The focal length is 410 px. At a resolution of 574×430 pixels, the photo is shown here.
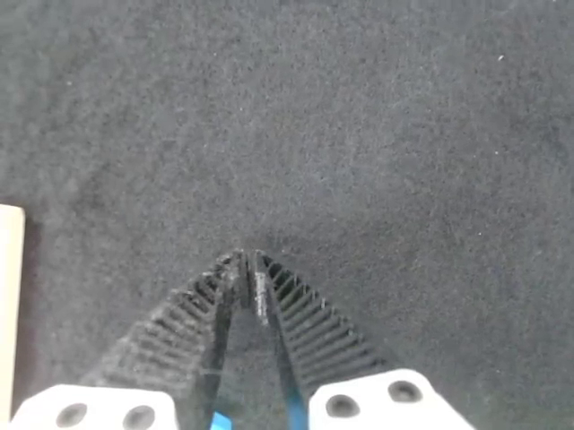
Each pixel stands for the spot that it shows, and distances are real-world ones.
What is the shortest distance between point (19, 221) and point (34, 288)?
0.83 inches

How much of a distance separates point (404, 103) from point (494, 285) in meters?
0.07

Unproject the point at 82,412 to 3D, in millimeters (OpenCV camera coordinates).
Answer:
(-34, 35, 69)

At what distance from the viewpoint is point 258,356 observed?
0.13 m

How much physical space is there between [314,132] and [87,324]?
93 mm

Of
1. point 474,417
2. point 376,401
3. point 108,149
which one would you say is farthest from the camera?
point 474,417

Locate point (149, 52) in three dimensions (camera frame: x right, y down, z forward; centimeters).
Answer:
(-4.0, -4.7, 12.2)

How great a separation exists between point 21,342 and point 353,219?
111 mm

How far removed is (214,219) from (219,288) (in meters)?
0.03

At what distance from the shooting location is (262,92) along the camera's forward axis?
0.13m

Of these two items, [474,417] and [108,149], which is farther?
[474,417]

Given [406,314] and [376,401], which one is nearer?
[376,401]

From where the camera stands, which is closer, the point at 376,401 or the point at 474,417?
the point at 376,401

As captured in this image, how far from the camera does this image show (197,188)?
0.13 metres

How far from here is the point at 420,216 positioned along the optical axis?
0.14m

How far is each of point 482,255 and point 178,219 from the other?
0.10 m

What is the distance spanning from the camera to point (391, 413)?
0.230ft

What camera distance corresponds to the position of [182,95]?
0.12 metres

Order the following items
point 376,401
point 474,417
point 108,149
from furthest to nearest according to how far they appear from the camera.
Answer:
1. point 474,417
2. point 108,149
3. point 376,401

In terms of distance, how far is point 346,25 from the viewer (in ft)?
0.42

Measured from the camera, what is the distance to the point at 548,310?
0.14m

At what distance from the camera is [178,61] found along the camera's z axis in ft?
0.41

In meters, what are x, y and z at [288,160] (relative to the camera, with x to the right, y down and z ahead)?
(0.002, -0.015, 0.129)
